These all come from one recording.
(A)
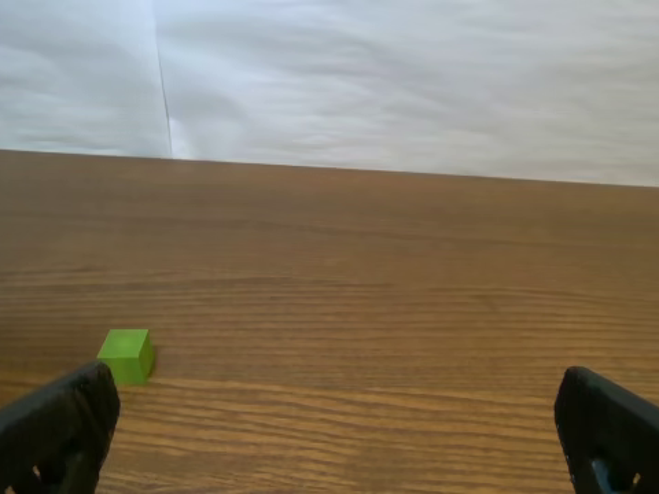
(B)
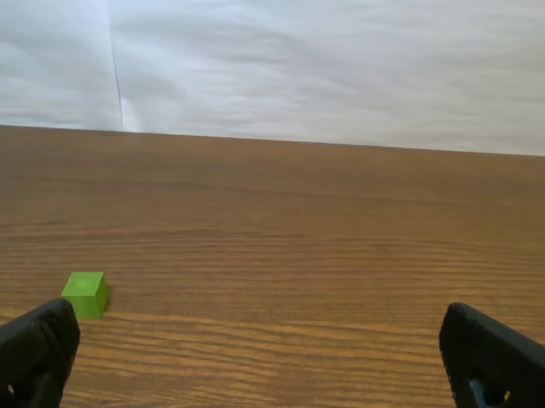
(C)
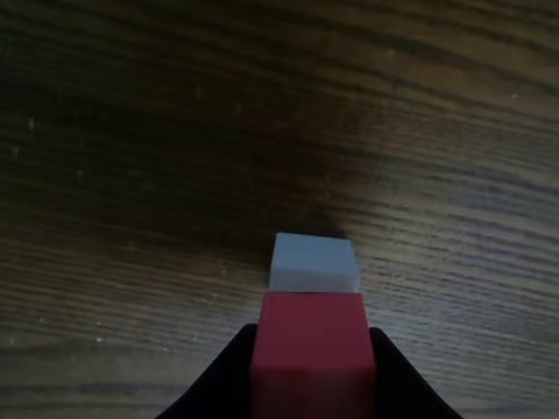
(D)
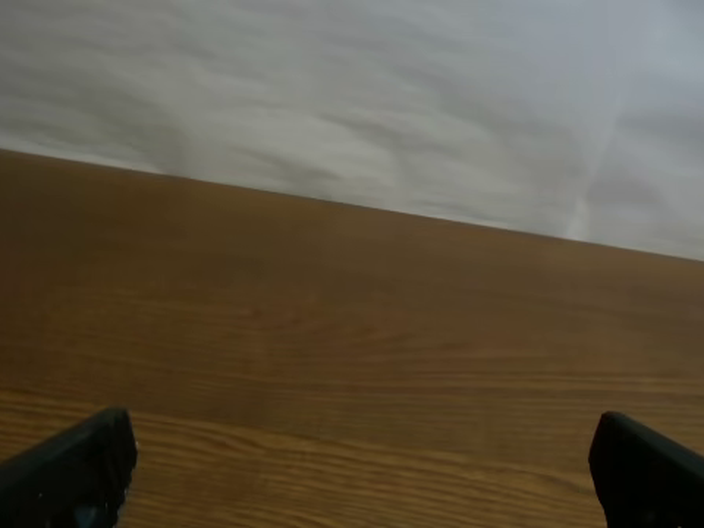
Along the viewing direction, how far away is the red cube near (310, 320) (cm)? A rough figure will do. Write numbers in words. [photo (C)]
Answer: Nine centimetres
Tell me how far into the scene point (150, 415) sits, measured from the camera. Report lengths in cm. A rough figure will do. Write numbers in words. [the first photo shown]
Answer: Twenty-eight centimetres
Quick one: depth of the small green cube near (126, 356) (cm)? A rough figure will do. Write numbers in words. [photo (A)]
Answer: Twenty-nine centimetres
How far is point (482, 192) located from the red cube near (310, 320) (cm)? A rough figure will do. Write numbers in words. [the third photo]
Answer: Eight centimetres
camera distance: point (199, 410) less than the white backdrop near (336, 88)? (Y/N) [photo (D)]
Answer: Y
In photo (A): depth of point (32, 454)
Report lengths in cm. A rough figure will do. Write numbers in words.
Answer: Seven centimetres
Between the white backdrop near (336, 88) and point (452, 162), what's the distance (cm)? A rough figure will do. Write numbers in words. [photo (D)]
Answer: Seventeen centimetres
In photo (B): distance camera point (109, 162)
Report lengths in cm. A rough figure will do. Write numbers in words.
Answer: Fifty-three centimetres
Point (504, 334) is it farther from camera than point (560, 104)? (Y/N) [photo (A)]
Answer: N
